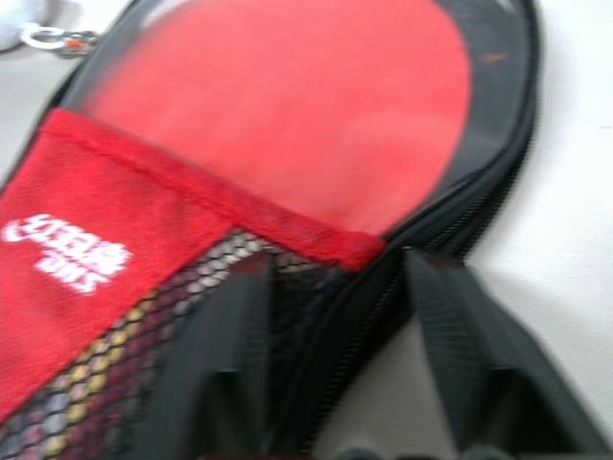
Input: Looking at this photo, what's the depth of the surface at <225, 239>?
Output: 106 millimetres
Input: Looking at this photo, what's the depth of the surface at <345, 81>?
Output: 136 millimetres
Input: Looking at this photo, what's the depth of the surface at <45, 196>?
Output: 113 millimetres
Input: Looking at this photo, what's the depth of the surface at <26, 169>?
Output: 121 millimetres
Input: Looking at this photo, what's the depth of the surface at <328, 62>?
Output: 140 millimetres
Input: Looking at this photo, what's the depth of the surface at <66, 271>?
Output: 99 millimetres
